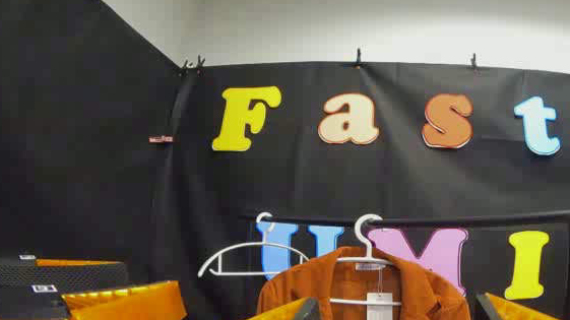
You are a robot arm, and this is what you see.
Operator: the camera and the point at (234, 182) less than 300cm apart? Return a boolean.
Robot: true
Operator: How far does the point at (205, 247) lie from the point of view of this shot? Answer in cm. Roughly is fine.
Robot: approximately 125cm
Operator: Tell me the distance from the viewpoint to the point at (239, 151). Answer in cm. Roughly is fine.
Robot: approximately 133cm
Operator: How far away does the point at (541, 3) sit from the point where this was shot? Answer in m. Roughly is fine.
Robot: approximately 1.56m
